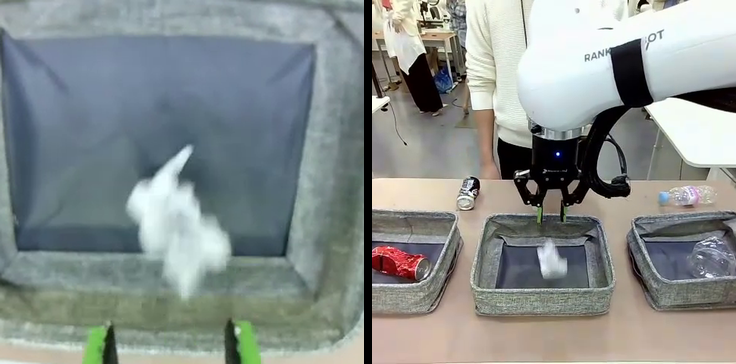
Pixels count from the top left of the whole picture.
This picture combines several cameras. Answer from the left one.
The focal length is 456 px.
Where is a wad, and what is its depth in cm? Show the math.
Position in the image: (176, 227)
Edge pixels: (139, 241), (207, 214)
Size in the image = sqrt((207 - 139)^2 + (241 - 214)^2) = 73 px
Physical size ≈ 5.3 cm
Distance = focal length * physical size / size in the image = 456 * 5.3 / 73 = 33.1 cm
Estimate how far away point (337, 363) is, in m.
0.381
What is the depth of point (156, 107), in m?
0.290
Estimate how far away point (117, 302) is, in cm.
33.9
